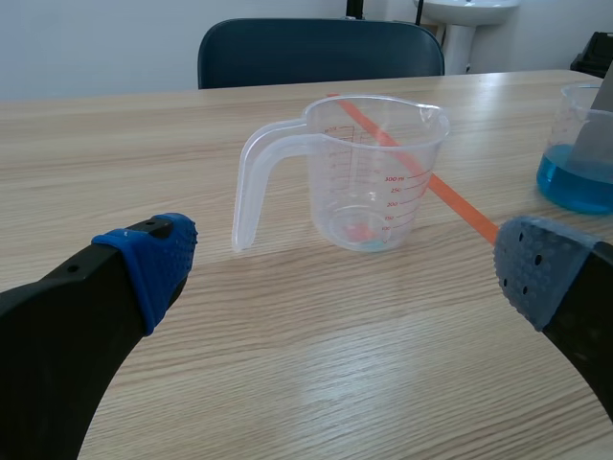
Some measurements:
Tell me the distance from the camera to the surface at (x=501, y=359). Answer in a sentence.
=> From the lens, the surface at (x=501, y=359) is about 20.4 centimetres away.
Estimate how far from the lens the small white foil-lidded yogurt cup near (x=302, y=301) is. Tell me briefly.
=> I can't spot any small white foil-lidded yogurt cup.
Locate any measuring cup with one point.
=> (x=369, y=167)
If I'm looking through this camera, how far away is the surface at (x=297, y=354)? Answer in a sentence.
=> The surface at (x=297, y=354) lies at roughly 20.3 centimetres from the camera.
